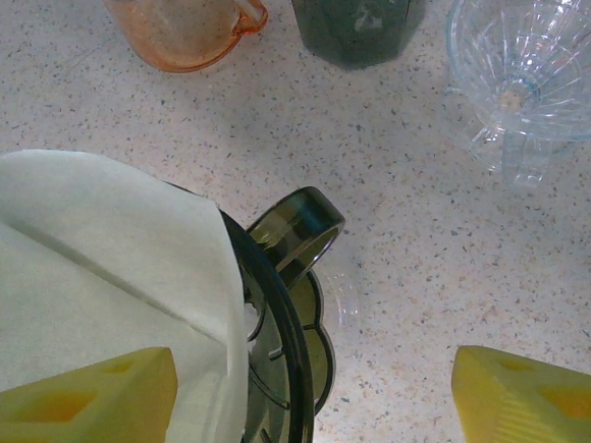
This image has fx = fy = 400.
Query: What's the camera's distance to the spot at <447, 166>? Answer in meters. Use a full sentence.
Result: From the viewpoint of this photo, the spot at <447, 166> is 0.266m away.
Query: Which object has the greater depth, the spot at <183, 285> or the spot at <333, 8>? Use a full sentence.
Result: Between the spot at <183, 285> and the spot at <333, 8>, the object deeper in the scene is the spot at <333, 8>.
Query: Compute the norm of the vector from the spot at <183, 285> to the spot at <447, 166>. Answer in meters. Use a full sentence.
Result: The estimated distance from the spot at <447, 166> to the spot at <183, 285> is 0.213m.
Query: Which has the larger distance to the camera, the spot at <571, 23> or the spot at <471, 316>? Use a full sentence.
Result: Of the spot at <571, 23> and the spot at <471, 316>, the more remote from the camera is the spot at <471, 316>.
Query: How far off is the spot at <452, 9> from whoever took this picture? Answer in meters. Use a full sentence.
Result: The camera sees the spot at <452, 9> at a depth of 0.194m.
